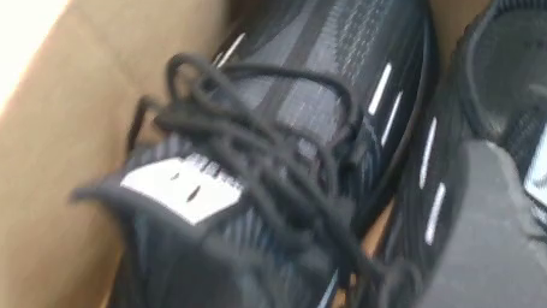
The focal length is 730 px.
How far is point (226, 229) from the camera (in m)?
0.21
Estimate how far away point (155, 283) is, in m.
0.22
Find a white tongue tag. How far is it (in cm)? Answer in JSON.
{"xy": [192, 187], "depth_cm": 21.7}
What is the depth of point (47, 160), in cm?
23.7
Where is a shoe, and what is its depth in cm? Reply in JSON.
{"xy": [241, 213], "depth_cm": 21.8}
